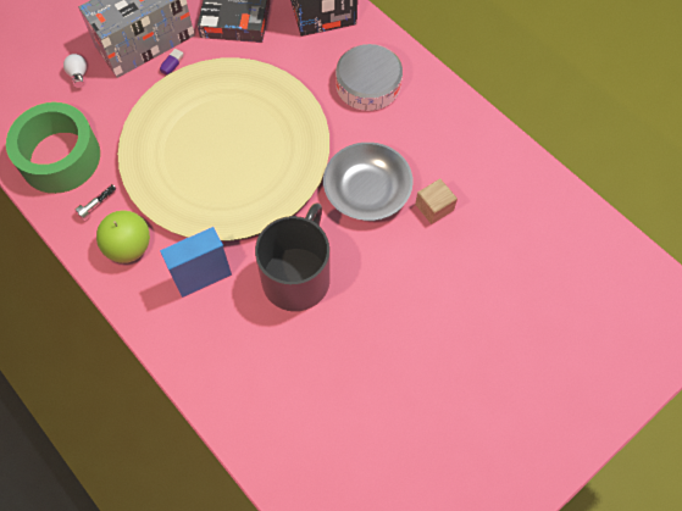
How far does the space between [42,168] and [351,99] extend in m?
0.392

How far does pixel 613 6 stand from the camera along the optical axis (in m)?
1.841

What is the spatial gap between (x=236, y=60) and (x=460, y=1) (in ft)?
3.239

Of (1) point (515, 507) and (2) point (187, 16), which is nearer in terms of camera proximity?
(1) point (515, 507)

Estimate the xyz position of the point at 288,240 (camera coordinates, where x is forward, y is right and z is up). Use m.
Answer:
(0.899, -0.061, 0.017)

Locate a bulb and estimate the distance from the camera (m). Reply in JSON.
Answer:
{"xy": [75, 68], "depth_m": 1.001}

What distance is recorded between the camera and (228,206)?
942mm

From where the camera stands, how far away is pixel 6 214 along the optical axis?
1613mm

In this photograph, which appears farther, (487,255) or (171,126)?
(171,126)

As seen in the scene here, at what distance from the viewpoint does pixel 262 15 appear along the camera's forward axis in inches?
40.77

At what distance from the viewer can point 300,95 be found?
99.8 centimetres

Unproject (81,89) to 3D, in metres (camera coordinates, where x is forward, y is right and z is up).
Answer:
(1.018, -0.347, 0.222)

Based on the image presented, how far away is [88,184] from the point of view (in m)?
0.960

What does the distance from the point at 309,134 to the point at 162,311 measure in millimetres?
287

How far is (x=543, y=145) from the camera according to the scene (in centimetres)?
168.9

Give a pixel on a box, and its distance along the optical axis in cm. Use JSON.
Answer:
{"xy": [233, 14], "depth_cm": 103.6}

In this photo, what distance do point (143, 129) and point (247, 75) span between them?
0.505 ft

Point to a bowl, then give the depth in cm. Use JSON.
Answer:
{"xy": [367, 181], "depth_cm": 96.0}

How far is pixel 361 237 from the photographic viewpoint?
0.933m

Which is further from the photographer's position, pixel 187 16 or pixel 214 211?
pixel 187 16
